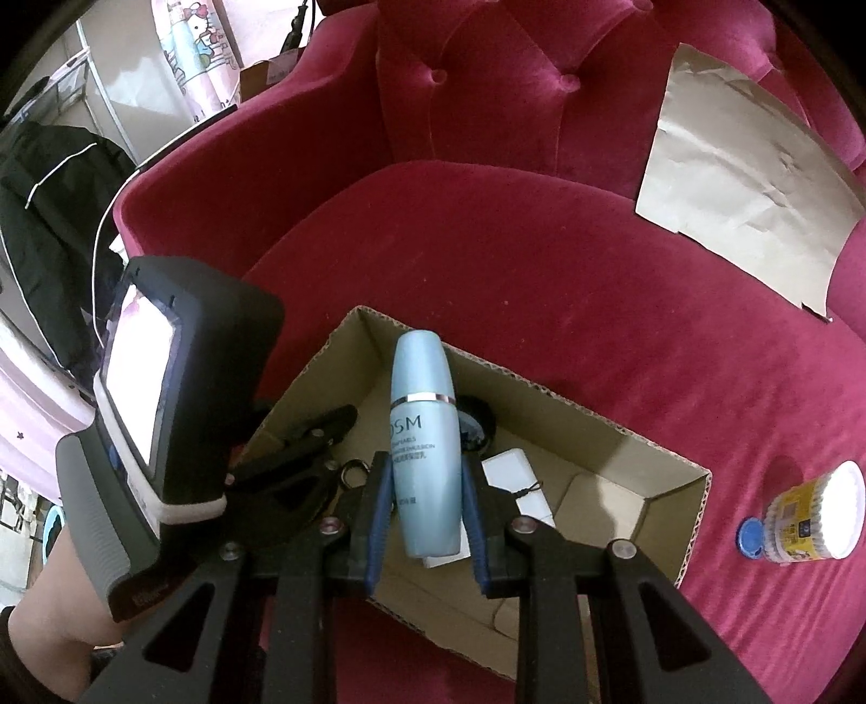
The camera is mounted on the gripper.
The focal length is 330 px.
Would a ruler show the pale blue bottle seen at (425,426) as wider than 10 millimetres? (Y/N)
Answer:
Y.
How far off is the blue cap seen at (422,370) from whoever took this picture? A rough figure will do. Say it as you would aloud.
Answer:
One hundred eighteen millimetres.
For a two-finger grasp, how wide is the blue cap seen at (422,370)? A rough figure will do. Say it as you would aloud.
Answer:
Twenty millimetres.
how far is it the cardboard box seen at (611,485) to the pale blue bottle seen at (425,426)
A rough figure will do. Say it as you would aloud.
Answer:
One hundred thirty-eight millimetres.
